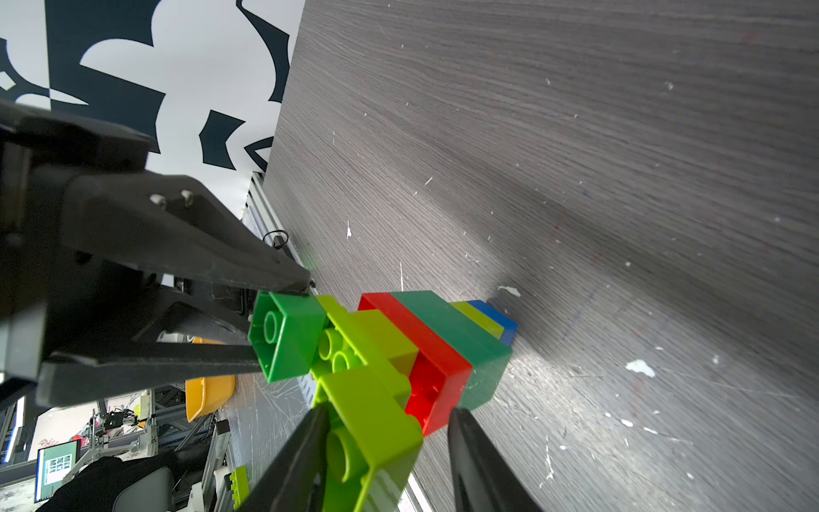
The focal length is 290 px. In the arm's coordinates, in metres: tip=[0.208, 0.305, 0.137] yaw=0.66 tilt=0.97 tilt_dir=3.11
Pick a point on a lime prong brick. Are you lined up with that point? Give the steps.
Lime prong brick: pixel (376, 421)
Where the gripper would land if lowered vertically: (404, 419)
Gap right in the image ≈ 0.006 m, ignoring height (the point only appears left of the landing spot because of the viewpoint)
Gap up in the image ≈ 0.006 m
Image right, in the arm's axes = (cos(yaw), sin(yaw)) = (cos(0.66), sin(0.66)) = (0.790, 0.613)
Image up, in the arm's axes = (-sin(yaw), cos(yaw)) = (-0.613, 0.790)
Move = gap right · image right + gap up · image up = 0.006 · (0.790, 0.613) + 0.006 · (-0.613, 0.790) = (0.001, 0.008) m
Target = tip + move = (0.208, 0.305) + (0.001, 0.008) = (0.209, 0.313) m
Distance to move = √(0.001² + 0.008²) = 0.008 m
Lined up (within 0.02 m)? 0.008 < 0.02, so yes
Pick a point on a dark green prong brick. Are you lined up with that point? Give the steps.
Dark green prong brick: pixel (288, 342)
Where the gripper would land if lowered vertically: (404, 419)
Gap right in the image ≈ -0.045 m
Gap up in the image ≈ 0.020 m
Image right, in the arm's axes = (cos(yaw), sin(yaw)) = (cos(0.66), sin(0.66)) = (0.790, 0.613)
Image up, in the arm's axes = (-sin(yaw), cos(yaw)) = (-0.613, 0.790)
Move = gap right · image right + gap up · image up = -0.045 · (0.790, 0.613) + 0.020 · (-0.613, 0.790) = (-0.048, -0.012) m
Target = tip + move = (0.208, 0.305) + (-0.048, -0.012) = (0.160, 0.293) m
Distance to move = √((-0.048)² + (-0.012)²) = 0.049 m
Lined up (within 0.02 m)? 0.049 ≥ 0.02, so no
